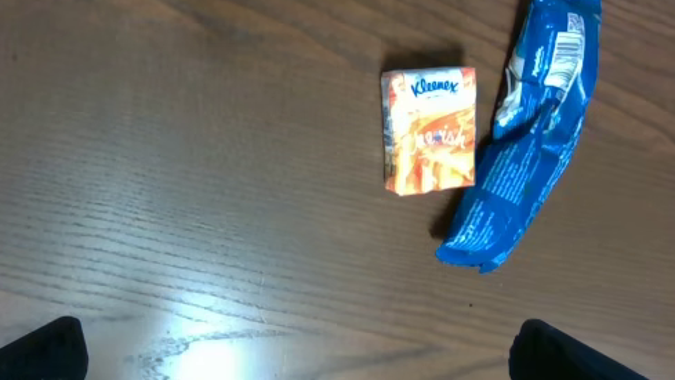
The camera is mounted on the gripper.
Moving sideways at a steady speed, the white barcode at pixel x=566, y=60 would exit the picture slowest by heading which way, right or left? Left
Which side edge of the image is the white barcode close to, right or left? Right
